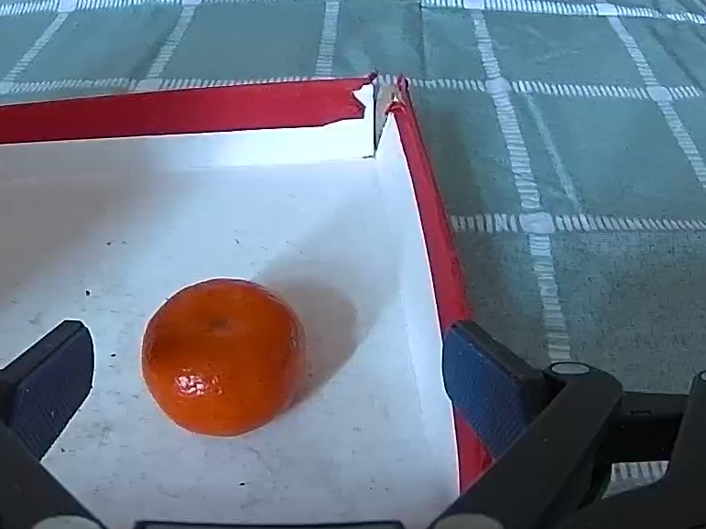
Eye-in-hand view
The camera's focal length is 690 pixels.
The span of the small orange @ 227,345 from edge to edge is 4 cm.
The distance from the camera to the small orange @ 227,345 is 17 cm.
